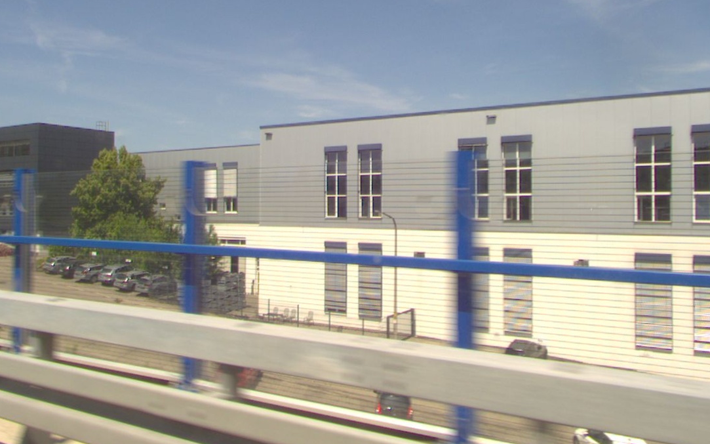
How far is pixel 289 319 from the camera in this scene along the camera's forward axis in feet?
169

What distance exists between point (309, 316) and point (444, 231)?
13.2 meters

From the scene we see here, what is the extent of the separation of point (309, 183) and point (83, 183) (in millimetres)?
29108

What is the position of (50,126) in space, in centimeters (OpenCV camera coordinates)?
(-3420, -1022, 7073)

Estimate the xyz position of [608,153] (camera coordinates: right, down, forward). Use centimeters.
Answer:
(1523, -399, 3922)

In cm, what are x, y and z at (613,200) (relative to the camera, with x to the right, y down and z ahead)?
(1543, -126, 3913)

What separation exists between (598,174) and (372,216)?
1612 centimetres

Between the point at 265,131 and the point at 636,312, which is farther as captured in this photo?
the point at 265,131

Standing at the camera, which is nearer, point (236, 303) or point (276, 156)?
point (276, 156)

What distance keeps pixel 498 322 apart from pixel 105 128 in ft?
180

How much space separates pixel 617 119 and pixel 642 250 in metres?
7.58

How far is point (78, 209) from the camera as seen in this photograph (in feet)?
212

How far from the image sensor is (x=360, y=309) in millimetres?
48438

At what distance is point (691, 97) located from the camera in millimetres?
36875

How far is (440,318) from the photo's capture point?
45015 millimetres

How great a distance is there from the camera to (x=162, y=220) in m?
66.9

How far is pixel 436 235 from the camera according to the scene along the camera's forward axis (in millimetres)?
45122

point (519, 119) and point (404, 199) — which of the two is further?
point (404, 199)

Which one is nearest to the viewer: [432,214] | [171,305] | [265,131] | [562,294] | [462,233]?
[462,233]

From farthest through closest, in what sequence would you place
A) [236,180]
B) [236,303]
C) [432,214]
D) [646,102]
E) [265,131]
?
[236,180]
[236,303]
[265,131]
[432,214]
[646,102]

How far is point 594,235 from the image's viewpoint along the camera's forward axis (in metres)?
39.7

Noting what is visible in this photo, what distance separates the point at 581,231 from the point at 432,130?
468 inches

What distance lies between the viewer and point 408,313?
4632 centimetres
